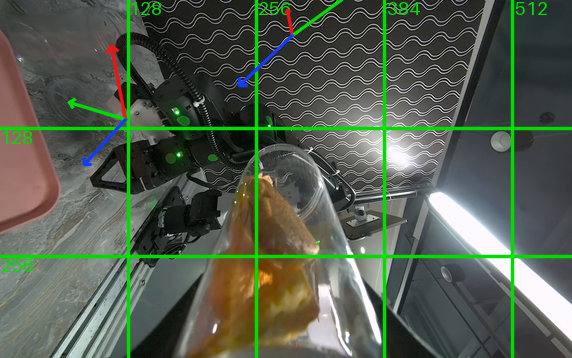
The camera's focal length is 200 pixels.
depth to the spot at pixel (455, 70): 62.1 centimetres
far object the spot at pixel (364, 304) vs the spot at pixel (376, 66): the spot at pixel (376, 66)
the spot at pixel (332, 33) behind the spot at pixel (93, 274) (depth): 25.8 centimetres
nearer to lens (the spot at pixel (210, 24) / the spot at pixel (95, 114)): the spot at pixel (95, 114)
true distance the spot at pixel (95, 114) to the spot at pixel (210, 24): 37.8 centimetres
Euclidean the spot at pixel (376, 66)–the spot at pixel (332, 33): 16.6 centimetres
